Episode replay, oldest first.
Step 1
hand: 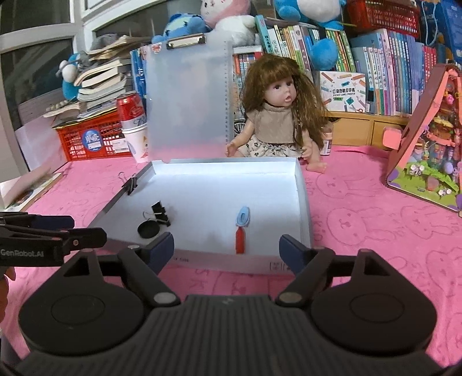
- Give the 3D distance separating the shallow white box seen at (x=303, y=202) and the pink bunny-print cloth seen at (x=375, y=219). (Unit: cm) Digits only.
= 11.9
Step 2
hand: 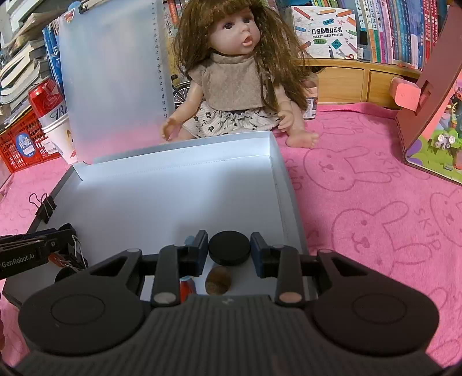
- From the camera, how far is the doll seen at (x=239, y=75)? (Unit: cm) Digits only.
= 25.3
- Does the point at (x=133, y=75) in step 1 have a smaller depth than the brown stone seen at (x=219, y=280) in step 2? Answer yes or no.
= no
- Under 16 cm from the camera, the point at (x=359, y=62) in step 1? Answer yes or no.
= no
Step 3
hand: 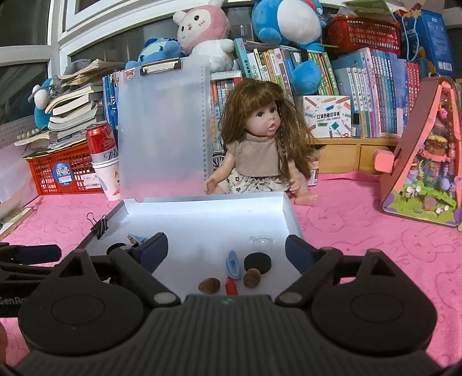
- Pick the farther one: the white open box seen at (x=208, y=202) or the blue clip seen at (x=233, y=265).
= white open box
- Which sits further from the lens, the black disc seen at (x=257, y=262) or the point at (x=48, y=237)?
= point at (x=48, y=237)
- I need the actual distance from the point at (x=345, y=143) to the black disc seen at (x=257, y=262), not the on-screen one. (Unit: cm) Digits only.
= 34.8
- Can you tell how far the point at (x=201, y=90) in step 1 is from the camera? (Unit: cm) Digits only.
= 45.0
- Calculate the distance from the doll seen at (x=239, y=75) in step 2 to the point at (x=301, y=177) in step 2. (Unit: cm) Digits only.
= 15.1
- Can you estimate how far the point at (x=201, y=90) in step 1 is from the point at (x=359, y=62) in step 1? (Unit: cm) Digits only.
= 39.5
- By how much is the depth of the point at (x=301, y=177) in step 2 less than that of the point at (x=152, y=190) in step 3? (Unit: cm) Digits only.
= 21.7
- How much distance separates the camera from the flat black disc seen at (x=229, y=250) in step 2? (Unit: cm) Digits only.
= 16.1
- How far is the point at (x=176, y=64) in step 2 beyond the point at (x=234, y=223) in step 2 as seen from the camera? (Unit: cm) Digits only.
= 8.8
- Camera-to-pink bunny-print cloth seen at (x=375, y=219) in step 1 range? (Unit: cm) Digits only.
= 25.8
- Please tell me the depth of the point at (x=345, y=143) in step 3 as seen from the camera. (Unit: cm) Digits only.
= 42.8
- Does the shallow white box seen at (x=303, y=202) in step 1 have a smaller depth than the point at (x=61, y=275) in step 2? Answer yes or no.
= no
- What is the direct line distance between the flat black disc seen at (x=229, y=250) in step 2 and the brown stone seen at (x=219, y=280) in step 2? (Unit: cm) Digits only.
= 2.8
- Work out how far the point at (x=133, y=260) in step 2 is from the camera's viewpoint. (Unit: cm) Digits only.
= 7.6
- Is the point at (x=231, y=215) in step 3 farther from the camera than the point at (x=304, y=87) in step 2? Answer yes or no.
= yes
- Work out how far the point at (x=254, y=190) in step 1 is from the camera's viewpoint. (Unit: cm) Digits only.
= 35.2
